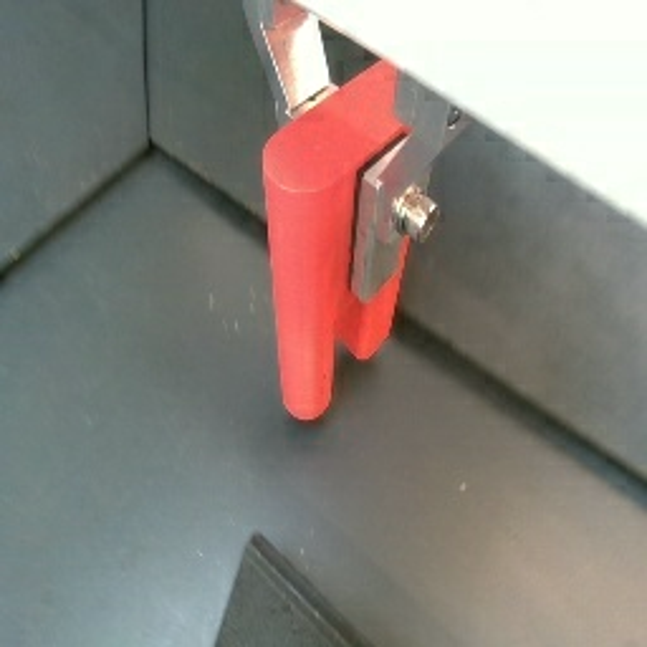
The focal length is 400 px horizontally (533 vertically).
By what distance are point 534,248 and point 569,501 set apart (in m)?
0.091

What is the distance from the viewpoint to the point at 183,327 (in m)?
0.224

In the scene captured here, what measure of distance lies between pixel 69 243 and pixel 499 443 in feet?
0.884

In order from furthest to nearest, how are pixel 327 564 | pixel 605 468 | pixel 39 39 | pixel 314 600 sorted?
pixel 39 39
pixel 605 468
pixel 327 564
pixel 314 600

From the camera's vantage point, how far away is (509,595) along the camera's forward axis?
0.165 m

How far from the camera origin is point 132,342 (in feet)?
0.719

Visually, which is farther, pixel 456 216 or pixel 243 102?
pixel 243 102

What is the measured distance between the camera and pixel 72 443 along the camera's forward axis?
0.630 feet

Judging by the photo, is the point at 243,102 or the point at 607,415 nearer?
the point at 607,415

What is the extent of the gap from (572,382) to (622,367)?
0.021m

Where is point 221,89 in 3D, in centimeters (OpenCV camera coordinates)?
(-6.3, -11.8, 26.2)

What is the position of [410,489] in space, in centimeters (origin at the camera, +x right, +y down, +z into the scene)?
(4.4, 5.7, 18.5)

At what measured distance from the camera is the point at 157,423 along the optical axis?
0.648 ft

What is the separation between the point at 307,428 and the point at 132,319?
0.369ft

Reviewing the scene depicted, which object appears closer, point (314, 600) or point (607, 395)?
point (314, 600)

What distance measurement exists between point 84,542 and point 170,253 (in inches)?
5.17

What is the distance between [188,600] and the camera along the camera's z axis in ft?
0.533

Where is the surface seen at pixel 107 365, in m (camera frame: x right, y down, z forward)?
(-0.113, 0.016, 0.212)

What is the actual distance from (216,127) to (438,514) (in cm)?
22.2

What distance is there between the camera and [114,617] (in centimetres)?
15.9

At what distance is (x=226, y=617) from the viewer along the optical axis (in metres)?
0.145

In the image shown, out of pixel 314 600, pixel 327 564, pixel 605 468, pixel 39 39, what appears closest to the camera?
pixel 314 600

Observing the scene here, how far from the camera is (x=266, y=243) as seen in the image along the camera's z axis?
24.7cm
